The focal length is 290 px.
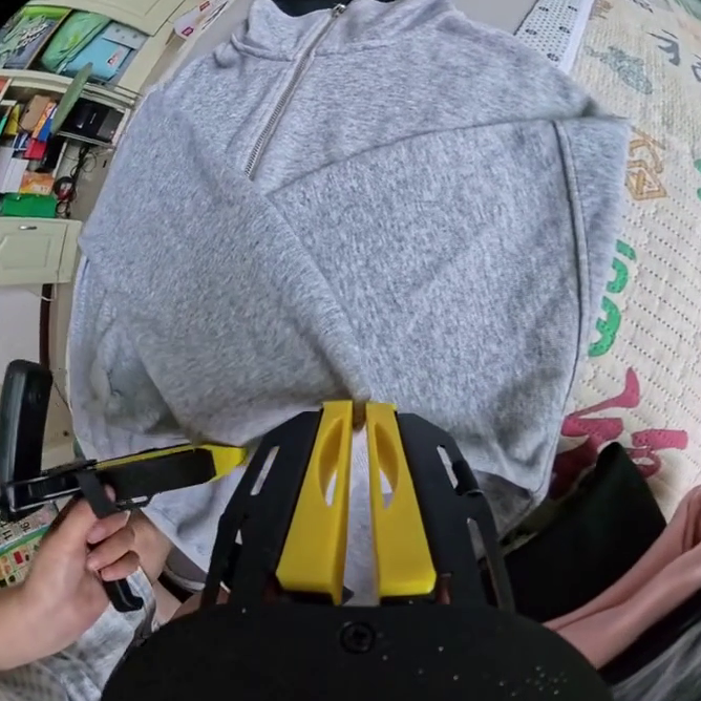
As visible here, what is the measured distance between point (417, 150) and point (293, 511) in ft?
0.666

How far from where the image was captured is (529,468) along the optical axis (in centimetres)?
13.8

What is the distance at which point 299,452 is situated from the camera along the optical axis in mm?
88

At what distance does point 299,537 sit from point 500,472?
0.432 ft

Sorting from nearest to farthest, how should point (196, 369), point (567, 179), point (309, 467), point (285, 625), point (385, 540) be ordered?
point (285, 625), point (385, 540), point (309, 467), point (567, 179), point (196, 369)

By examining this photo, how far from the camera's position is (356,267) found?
0.181 metres

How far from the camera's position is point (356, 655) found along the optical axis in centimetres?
3.2

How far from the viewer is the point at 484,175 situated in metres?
0.156

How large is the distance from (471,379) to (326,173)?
0.533ft

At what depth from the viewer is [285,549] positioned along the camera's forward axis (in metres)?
0.058

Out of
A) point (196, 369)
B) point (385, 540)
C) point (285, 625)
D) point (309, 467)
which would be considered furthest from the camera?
point (196, 369)

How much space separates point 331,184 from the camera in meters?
0.185

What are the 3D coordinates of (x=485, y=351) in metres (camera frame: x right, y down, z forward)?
(0.077, -0.002, 0.159)

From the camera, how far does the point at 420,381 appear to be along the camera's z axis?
0.173m

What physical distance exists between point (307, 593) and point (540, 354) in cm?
16.0

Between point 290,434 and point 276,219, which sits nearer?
point 290,434

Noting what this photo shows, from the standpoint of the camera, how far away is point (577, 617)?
0.272 ft

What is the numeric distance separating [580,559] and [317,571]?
0.517 feet

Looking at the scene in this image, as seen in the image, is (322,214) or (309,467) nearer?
(309,467)

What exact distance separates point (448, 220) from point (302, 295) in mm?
99

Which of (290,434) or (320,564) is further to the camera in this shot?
(290,434)

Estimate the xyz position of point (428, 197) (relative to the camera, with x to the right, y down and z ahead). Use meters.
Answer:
(0.045, -0.094, 0.166)

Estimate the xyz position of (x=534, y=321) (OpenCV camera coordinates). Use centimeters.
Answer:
(10.2, -2.0, 14.7)
